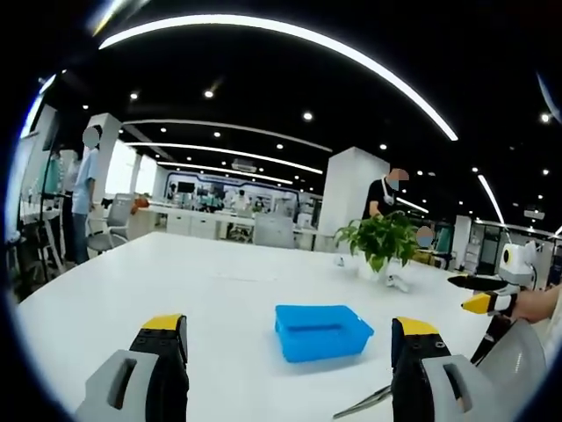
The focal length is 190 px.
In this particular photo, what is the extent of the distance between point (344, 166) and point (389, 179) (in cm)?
207.3

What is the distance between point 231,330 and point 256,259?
1.814 ft

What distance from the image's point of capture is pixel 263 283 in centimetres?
58.5

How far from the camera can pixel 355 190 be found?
3238 millimetres

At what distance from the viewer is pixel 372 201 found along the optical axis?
1.644 metres

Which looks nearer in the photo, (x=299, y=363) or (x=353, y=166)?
(x=299, y=363)

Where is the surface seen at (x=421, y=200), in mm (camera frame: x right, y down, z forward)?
(3647, -831, 4237)

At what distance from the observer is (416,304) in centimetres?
52.7

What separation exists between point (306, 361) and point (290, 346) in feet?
0.170

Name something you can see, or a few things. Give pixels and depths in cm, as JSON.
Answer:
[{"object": "potted plant", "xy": [382, 236], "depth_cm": 67.7}, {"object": "container", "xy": [321, 331], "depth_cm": 35.4}]

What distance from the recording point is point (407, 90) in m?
1.096

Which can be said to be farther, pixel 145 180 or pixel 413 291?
pixel 145 180

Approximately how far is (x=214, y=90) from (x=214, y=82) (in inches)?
9.26

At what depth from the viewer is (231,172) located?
16.522ft

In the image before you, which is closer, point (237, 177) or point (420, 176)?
point (420, 176)

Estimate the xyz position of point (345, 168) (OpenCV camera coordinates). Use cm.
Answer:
(106.8, -121.7, 344.5)

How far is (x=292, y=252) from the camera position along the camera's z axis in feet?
3.787

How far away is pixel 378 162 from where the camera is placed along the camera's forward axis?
3.323 metres
